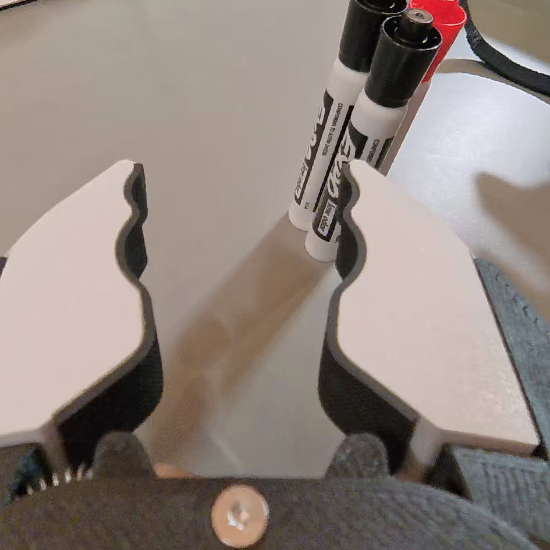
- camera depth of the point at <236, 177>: 0.244 meters.
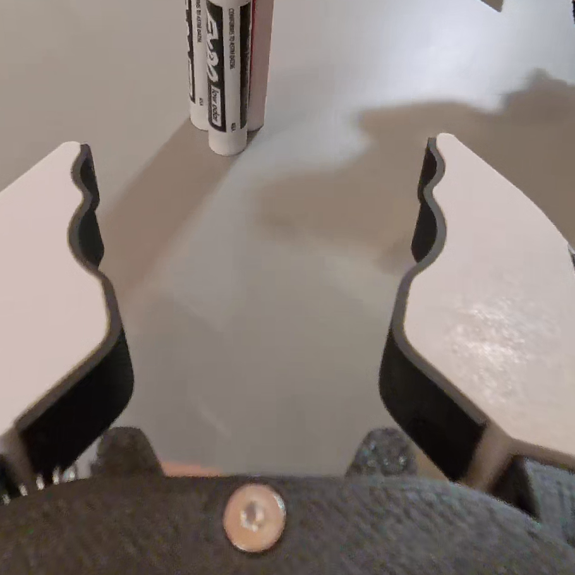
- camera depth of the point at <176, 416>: 0.181 meters.
